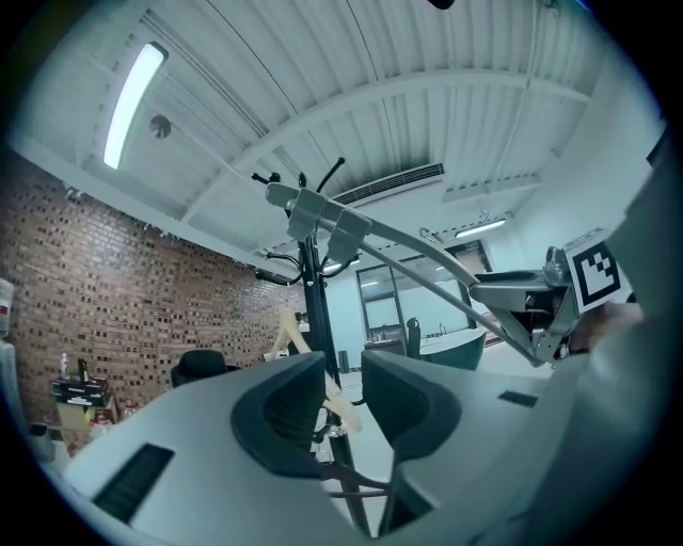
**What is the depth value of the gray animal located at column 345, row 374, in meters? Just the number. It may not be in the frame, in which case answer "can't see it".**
can't see it

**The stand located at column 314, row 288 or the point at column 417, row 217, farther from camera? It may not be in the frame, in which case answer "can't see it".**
point at column 417, row 217

